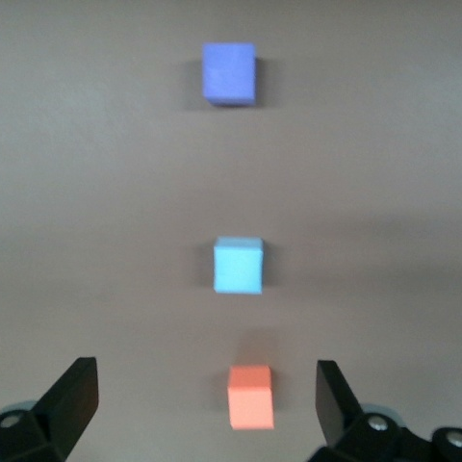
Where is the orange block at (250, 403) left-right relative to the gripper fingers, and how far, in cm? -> Probably 3.6 cm to the right.
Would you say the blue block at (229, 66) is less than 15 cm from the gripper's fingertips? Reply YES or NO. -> NO
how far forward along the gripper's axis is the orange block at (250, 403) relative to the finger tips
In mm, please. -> 338 mm along the approach axis.
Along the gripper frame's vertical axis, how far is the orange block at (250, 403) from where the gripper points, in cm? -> Move the gripper 22.4 cm down.
